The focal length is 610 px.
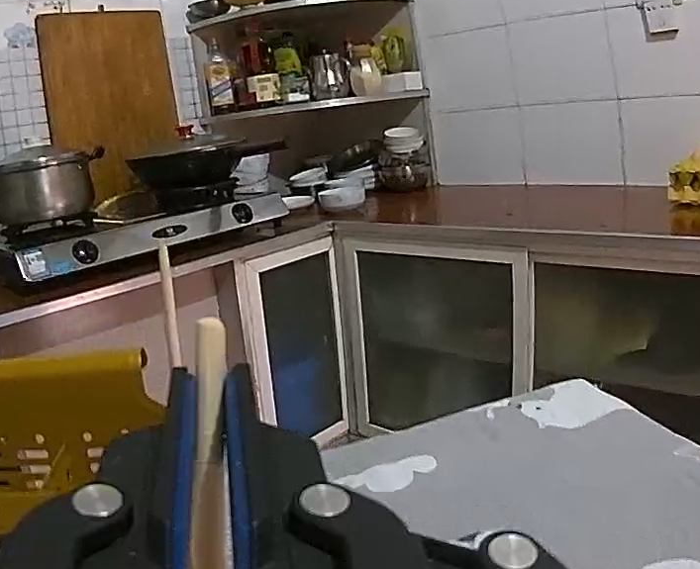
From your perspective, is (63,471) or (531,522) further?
(531,522)

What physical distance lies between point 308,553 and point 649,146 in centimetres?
173.4

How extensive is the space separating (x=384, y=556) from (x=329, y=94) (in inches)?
74.89

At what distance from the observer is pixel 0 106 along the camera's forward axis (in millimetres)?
1418

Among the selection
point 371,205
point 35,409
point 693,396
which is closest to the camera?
point 35,409

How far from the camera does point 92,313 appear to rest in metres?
1.16

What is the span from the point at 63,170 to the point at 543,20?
138.1 cm

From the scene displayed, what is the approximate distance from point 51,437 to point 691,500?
426mm

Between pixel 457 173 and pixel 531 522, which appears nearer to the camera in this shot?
pixel 531 522

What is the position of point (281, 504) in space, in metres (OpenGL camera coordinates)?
(-0.008, -0.031, -0.082)

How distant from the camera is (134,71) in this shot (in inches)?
66.88

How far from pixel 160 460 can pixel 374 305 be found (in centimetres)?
153.2

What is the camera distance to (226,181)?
1542 mm

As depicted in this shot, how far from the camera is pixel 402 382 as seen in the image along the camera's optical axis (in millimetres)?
1637

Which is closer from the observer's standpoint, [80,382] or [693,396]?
[80,382]

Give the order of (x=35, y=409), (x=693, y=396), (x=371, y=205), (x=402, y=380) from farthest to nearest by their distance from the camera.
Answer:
(x=371, y=205) > (x=402, y=380) > (x=693, y=396) > (x=35, y=409)

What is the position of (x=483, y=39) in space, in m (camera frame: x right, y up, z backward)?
(0.444, 0.738, -1.763)

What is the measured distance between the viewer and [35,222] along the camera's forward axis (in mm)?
1203

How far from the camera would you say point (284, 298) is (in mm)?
1519

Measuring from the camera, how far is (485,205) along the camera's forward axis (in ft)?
5.16

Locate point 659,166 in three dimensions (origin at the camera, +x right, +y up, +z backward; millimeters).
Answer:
(882, 294, -1528)

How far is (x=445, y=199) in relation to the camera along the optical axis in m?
1.73

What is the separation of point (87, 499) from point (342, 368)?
5.360 feet
